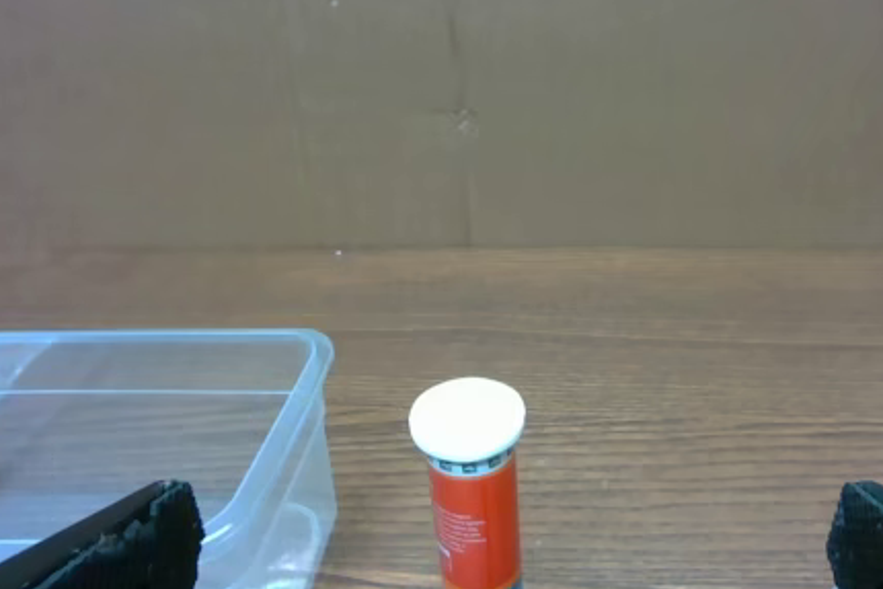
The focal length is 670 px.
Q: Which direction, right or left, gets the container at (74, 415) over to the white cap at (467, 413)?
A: Right
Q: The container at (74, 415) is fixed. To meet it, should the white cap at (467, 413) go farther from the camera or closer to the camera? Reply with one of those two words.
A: Farther
